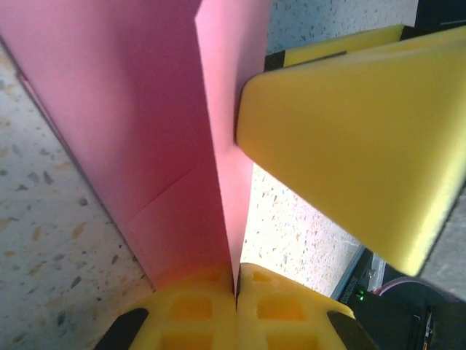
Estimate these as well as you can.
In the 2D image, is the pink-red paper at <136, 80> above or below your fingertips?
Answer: The pink-red paper at <136, 80> appears above the fingertips in the 2D image.
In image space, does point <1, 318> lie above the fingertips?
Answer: No.
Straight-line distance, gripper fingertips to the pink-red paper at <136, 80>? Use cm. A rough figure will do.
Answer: The fingertips are 7 cm from the pink-red paper at <136, 80>.
